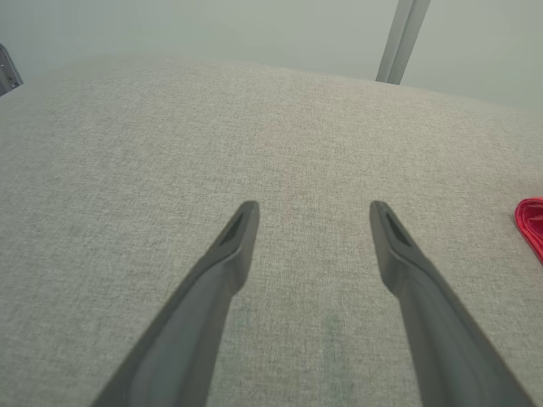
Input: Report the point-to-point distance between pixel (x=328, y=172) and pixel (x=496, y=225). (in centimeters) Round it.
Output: 13 centimeters
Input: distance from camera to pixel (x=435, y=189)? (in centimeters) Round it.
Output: 21 centimeters
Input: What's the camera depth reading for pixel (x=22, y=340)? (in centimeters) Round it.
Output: 14 centimeters
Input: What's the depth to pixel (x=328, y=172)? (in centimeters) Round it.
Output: 22 centimeters
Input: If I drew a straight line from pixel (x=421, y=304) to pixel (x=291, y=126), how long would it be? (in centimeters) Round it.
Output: 22 centimeters
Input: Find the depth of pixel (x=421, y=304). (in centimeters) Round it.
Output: 6 centimeters
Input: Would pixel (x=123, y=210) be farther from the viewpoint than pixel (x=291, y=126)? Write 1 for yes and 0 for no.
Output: 0
